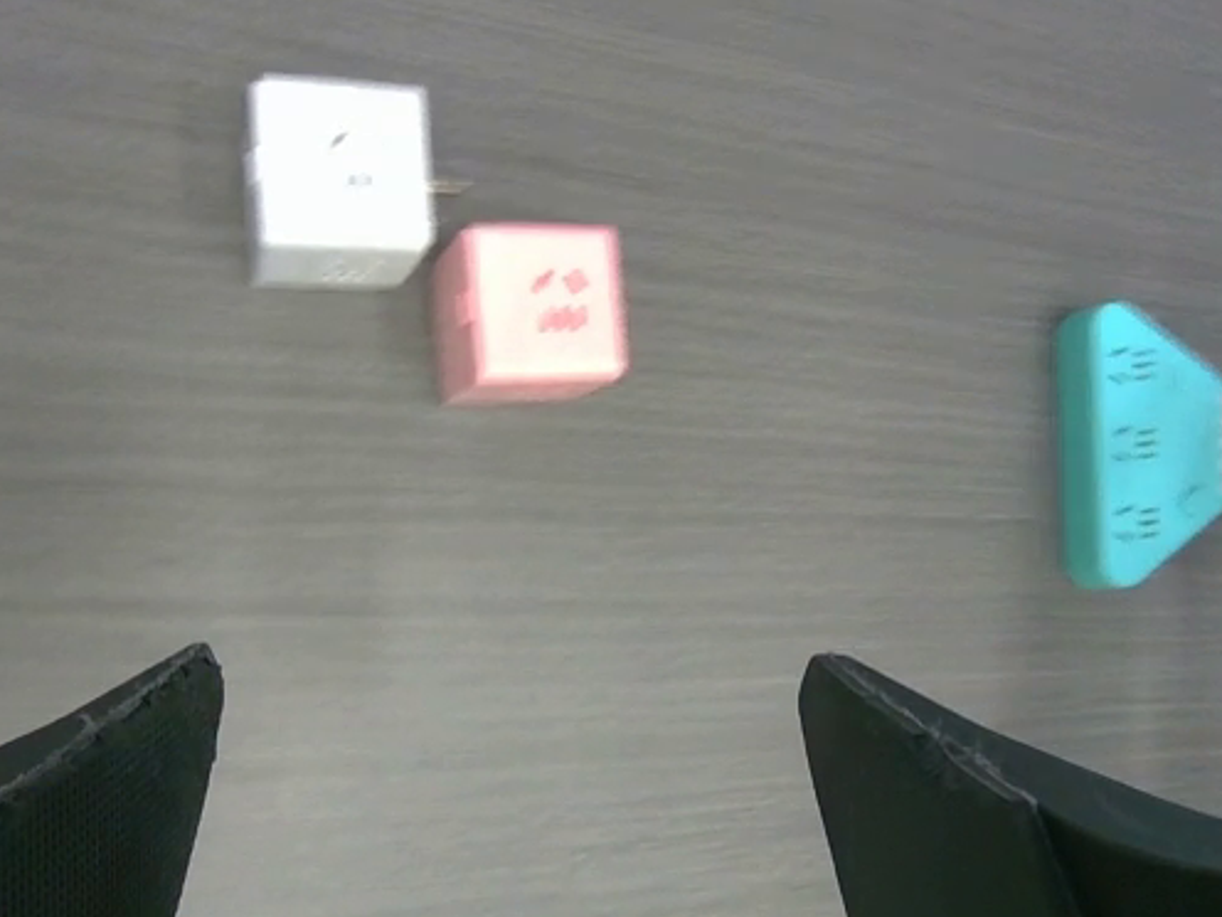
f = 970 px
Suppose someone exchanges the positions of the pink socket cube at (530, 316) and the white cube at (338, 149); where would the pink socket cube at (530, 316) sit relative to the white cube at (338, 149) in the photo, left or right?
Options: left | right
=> left
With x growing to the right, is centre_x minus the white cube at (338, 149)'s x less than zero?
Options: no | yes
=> no
